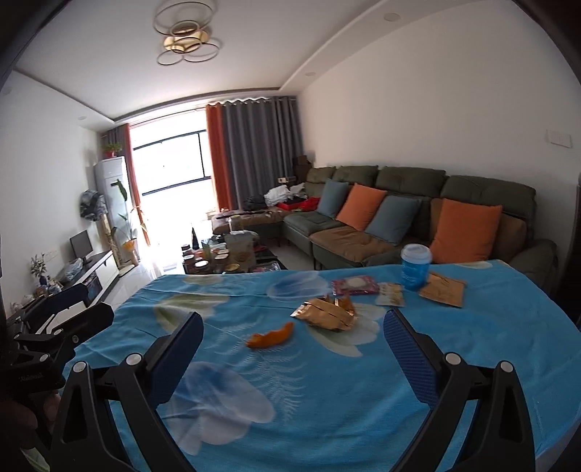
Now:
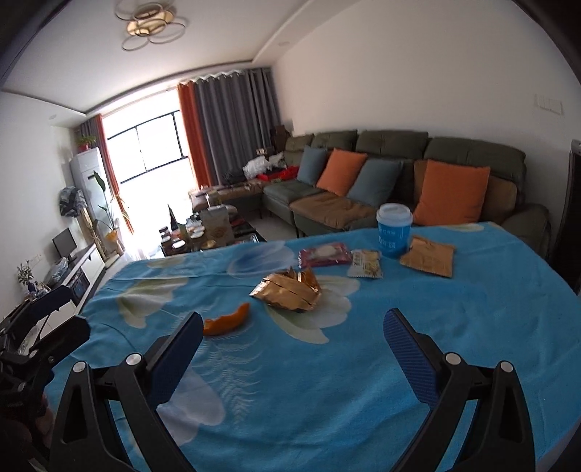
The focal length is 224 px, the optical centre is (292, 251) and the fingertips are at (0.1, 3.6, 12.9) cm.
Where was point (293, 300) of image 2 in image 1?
[332, 321]
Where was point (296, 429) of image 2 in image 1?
[338, 423]
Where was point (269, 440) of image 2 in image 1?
[316, 433]
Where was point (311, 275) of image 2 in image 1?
[347, 302]
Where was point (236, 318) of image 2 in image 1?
[283, 334]
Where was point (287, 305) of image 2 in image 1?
[326, 325]
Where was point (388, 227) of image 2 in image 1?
[411, 264]
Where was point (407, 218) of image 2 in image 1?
[427, 256]
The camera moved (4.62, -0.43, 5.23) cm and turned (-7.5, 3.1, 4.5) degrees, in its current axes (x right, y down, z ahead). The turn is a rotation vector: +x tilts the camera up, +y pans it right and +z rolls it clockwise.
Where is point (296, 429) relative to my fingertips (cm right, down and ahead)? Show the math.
Match in image 1: (338, 423)
Lens distortion: significant, but it mostly cancels in the depth
Corrected for the turn = (338, 423) rotated by (7.5, -3.1, -4.5) degrees = (333, 376)
Disparity in y = 376 - 429 = -53 px
Pixels from centre = 376 - 251 = 125 px
Depth = (focal length × move down - pixels from centre × move ahead) / disparity = (224 × (-0.43) - 125 × 5.23) / (-53) = (-96.32 - 653.75) / (-53) = -750.07 / (-53) = 14.2 cm
Right of the camera ≈ 0.3 cm
Down from the camera ≈ 14.7 cm
From the fingertips = (right, down, depth) - fingertips = (0.3, 14.7, 14.2) - (0.1, 3.6, 12.9) = (0.2, 11.1, 1.3) cm
Between the fingers? no
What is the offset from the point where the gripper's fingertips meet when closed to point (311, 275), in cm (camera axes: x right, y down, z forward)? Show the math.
Match in image 1: (347, 302)
Lens distortion: too large to triangulate
Estimated depth ≈ 29.1 cm
Right of the camera = (x - centre x) × depth / focal length = (311 - 292) × 29.1 / 224 = 2.5 cm
Down from the camera = (y - centre y) × depth / focal length = (275 - 251) × 29.1 / 224 = 3.1 cm
From the fingertips = (right, down, depth) - fingertips = (2.5, 3.1, 29.1) - (0.1, 3.6, 12.9) = (2.4, -0.5, 16.2) cm
Between the fingers? no
